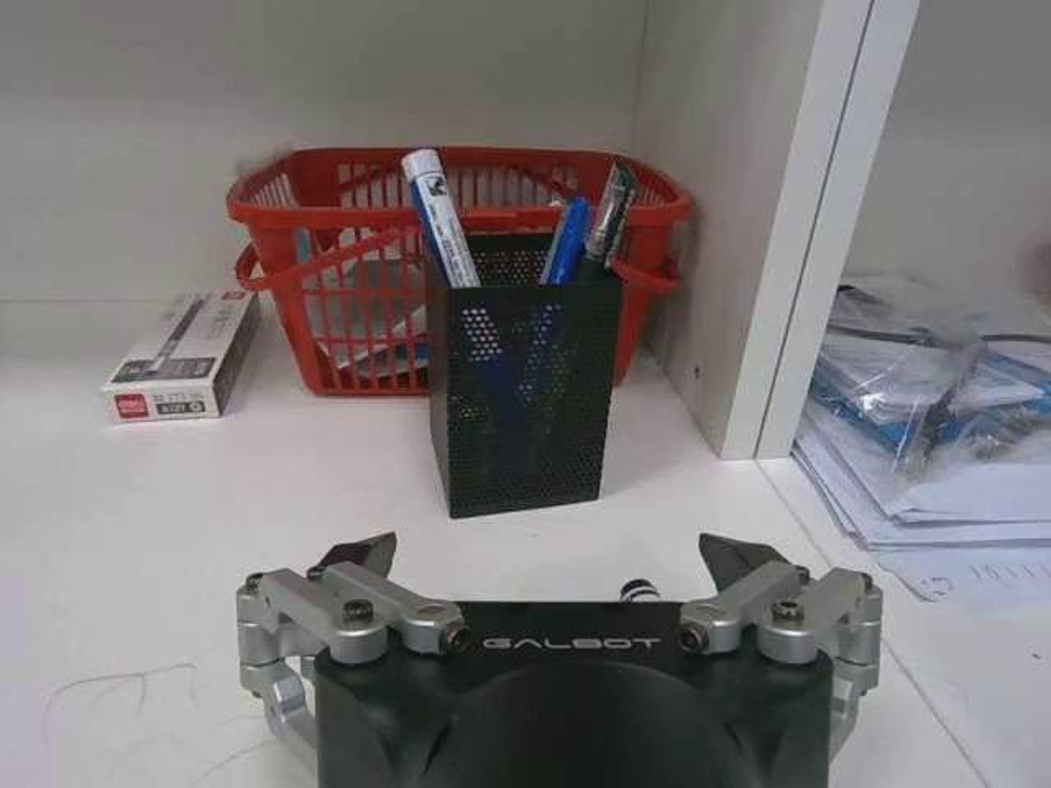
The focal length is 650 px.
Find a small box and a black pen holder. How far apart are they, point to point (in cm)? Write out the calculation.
Small box: at (181, 370), depth ≈ 35.7 cm
Black pen holder: at (523, 348), depth ≈ 25.9 cm
Difference in the image plane ≈ 19.0 cm
Depth difference = 35.7 - 25.9 = 9.8 cm
Distance = sqrt(difference in the image plane^2 + depth difference^2) = sqrt(19.0^2 + 9.8^2) = 21.4 cm
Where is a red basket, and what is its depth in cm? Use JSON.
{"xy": [330, 214], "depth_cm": 30.4}
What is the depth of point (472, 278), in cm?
28.4
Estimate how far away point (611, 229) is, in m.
0.25
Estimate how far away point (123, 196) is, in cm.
46.1
